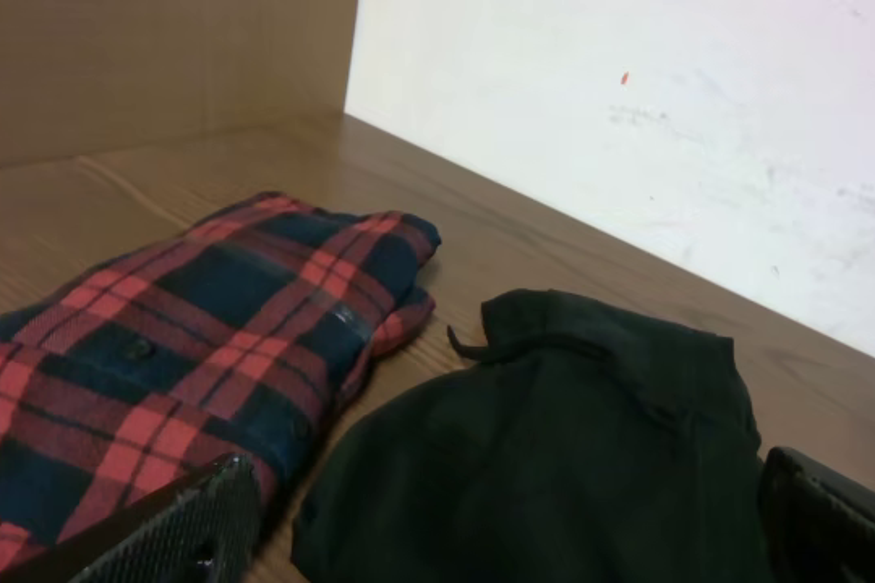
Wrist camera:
how far left-right is the teal garment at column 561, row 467 relative to the hand Answer: Right by 3.1 cm.
Give the along-axis distance from the fingertip plane to the red plaid shirt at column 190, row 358. Answer: ~12.9 cm.
How far to go forward till I'm level with the teal garment? Answer: ~11.8 cm.
Should you shift left or right to be lined up with the red plaid shirt? Answer: Left.
